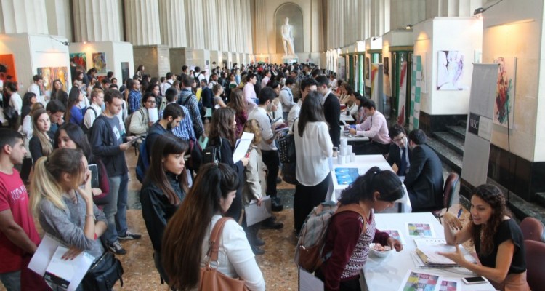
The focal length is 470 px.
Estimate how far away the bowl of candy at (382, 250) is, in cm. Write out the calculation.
Edges: (369, 246), (391, 252)
Physical span ≈ 14.3 cm
Span in pixels = sqrt((391 - 369)^2 + (252 - 246)^2) = 23 px
Depth = focal length * physical span / span in pixels = 470 * 14.3 / 23 = 292.2 cm
